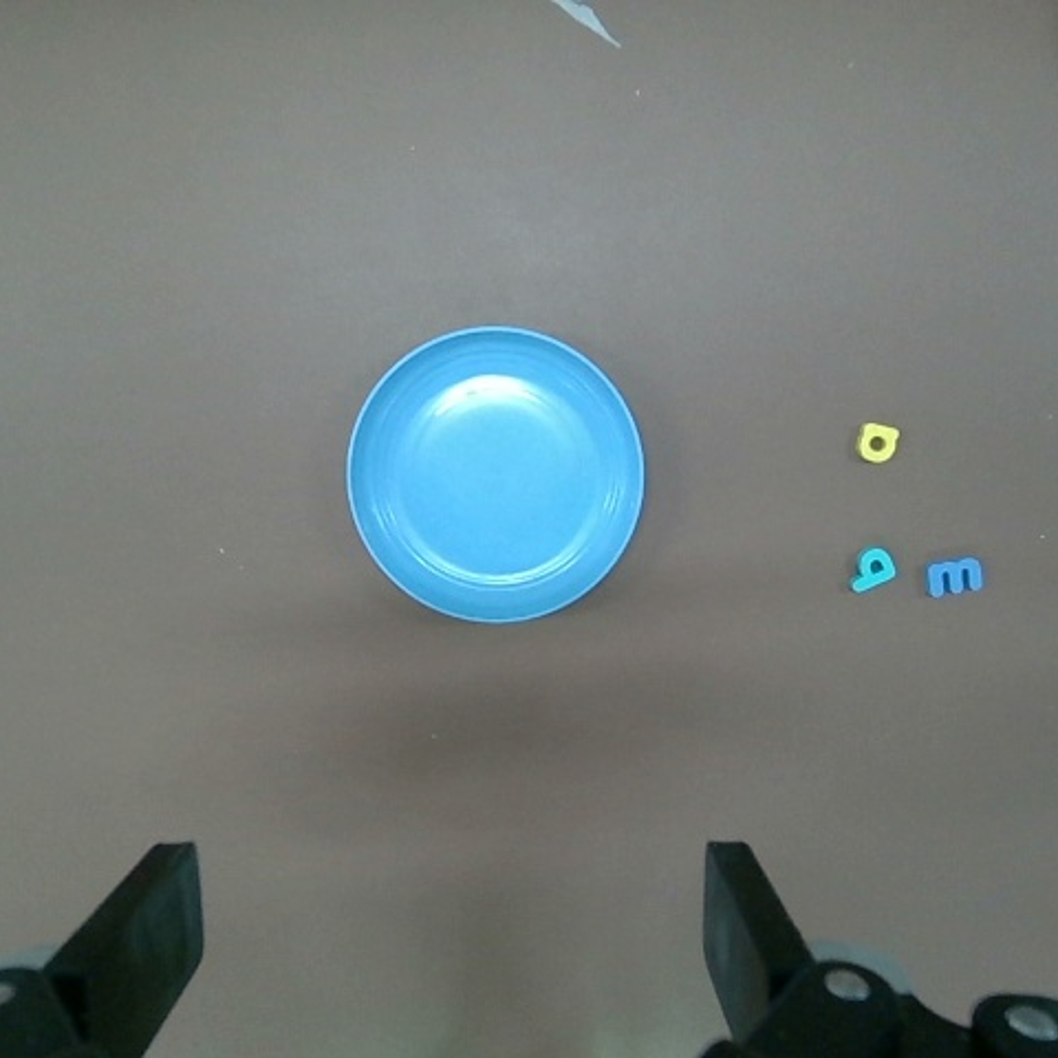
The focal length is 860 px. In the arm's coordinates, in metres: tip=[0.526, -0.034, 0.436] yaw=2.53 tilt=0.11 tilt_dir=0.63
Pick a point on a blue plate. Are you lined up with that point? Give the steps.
Blue plate: at (497, 474)
Going straight down, the gripper lands at: (515, 509)
Offset right in the image ~ -0.012 m
Offset up in the image ~ 0.024 m
Image right, in the arm's axes = (cos(yaw), sin(yaw)) = (cos(2.53), sin(2.53)) = (-0.819, 0.574)
Image up, in the arm's axes = (-sin(yaw), cos(yaw)) = (-0.574, -0.819)
Move = offset right * image right + offset up * image up = -0.012 * (-0.819, 0.574) + 0.024 * (-0.574, -0.819) = (-0.004, -0.027) m
New position = tip + move = (0.526, -0.034) + (-0.004, -0.027) = (0.522, -0.061) m
Length of the move = sqrt((-0.004)**2 + (-0.027)**2) = 0.027 m
Lined up (within 0.02 m)? 0.027 >= 0.02, so no
